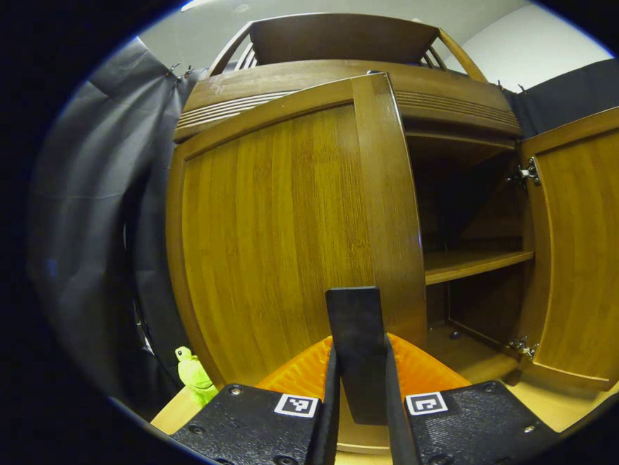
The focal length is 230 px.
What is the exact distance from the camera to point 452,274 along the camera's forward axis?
0.23 m

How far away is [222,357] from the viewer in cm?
20.8

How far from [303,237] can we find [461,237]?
47.2 centimetres

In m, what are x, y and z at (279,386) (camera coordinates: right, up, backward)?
(-0.018, -0.075, -0.078)

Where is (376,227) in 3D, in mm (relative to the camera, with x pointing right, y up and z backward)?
(43, 3, -141)

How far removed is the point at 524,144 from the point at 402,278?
1.144ft

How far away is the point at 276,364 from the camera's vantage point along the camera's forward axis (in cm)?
17.8

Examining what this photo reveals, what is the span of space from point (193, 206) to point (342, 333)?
19.7 centimetres

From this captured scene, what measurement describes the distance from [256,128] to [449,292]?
66.5 cm

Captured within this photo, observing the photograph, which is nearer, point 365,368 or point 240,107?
point 365,368

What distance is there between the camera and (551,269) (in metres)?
0.19

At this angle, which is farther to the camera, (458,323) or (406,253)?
(458,323)

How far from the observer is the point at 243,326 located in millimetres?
192

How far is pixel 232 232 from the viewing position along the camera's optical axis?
19.4 cm

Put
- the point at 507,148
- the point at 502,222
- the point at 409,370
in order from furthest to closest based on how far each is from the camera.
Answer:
the point at 502,222 > the point at 507,148 > the point at 409,370

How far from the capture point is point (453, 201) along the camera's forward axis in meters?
0.48

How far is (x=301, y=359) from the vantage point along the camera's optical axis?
0.10 metres

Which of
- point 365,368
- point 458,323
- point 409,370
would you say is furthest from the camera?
point 458,323

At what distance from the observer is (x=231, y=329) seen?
0.650ft

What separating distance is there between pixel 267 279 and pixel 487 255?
355 millimetres

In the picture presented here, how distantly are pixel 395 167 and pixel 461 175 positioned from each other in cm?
41.9

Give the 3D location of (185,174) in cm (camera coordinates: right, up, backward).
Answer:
(-14.4, 7.2, -22.1)

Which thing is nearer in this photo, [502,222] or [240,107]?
[240,107]
